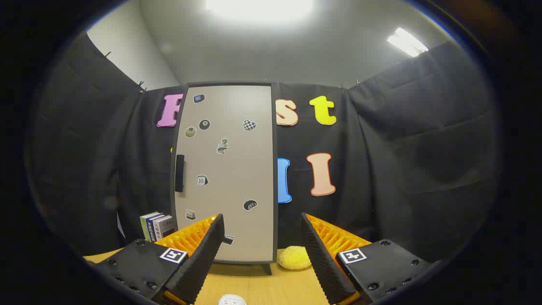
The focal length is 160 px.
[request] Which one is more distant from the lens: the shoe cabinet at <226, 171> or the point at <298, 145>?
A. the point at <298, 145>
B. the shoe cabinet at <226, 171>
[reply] A. the point at <298, 145>
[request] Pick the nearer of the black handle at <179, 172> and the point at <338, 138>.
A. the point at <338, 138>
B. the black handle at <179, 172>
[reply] B. the black handle at <179, 172>
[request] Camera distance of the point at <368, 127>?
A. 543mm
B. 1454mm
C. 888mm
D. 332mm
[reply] C. 888mm
